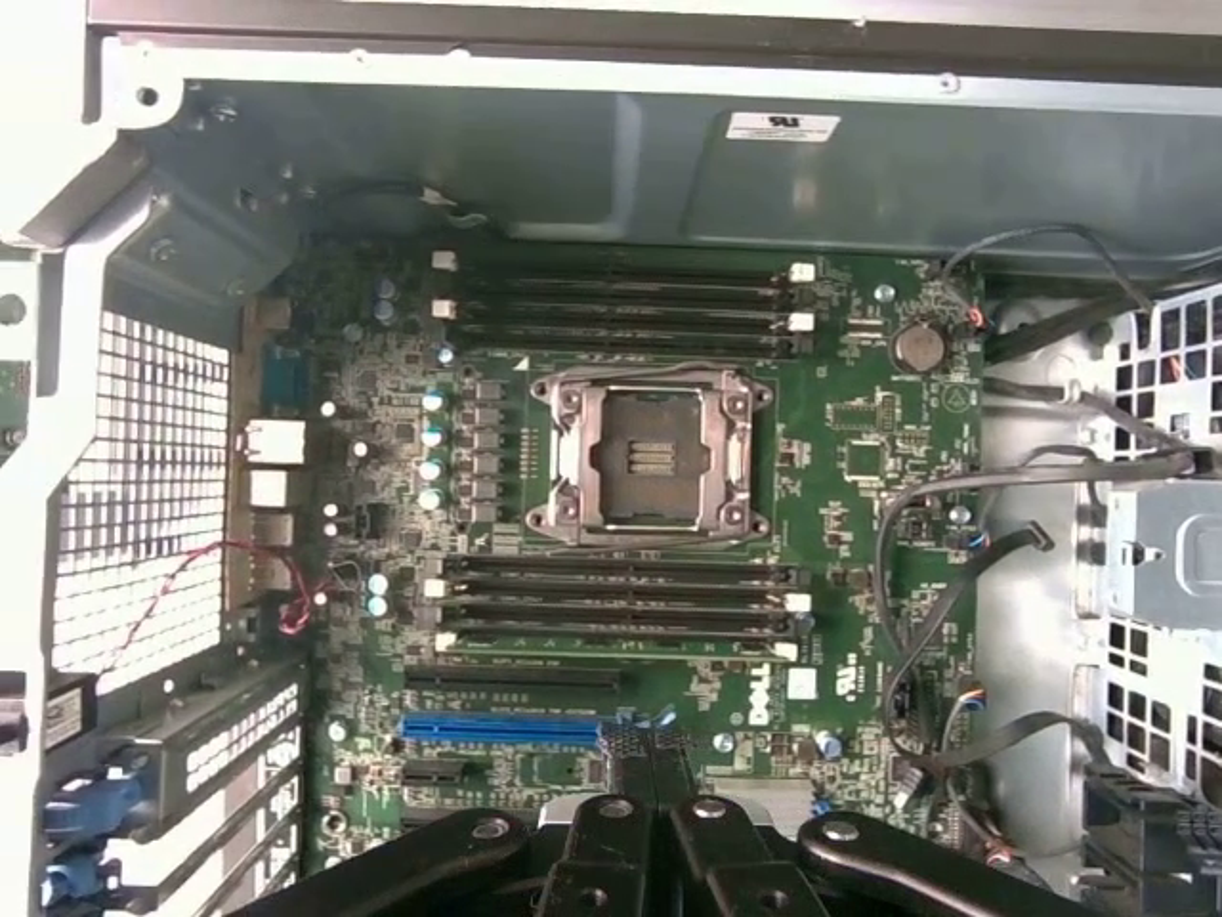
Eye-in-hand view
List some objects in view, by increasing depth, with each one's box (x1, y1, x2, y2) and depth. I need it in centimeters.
black cable: [983, 376, 1191, 451], 30.6 cm
blue PCIe slot: [399, 711, 600, 747], 31.5 cm
black PCIe slot: [405, 665, 622, 692], 31.5 cm
black RAM slot: [401, 758, 468, 787], 31.6 cm
black cable: [882, 523, 1052, 762], 31.8 cm
red wire: [97, 539, 311, 676], 32.0 cm
black PCIe slot: [401, 806, 540, 829], 32.0 cm
black PCIe slot: [445, 554, 802, 586], 32.0 cm
green computer motherboard: [284, 237, 981, 869], 32.1 cm
black PCIe slot: [447, 602, 789, 632], 32.3 cm
black PCIe slot: [453, 575, 771, 606], 32.3 cm
black PCIe slot: [462, 309, 777, 336], 32.4 cm
black PCIe slot: [456, 329, 802, 359], 32.5 cm
black cable: [985, 269, 1222, 365], 34.0 cm

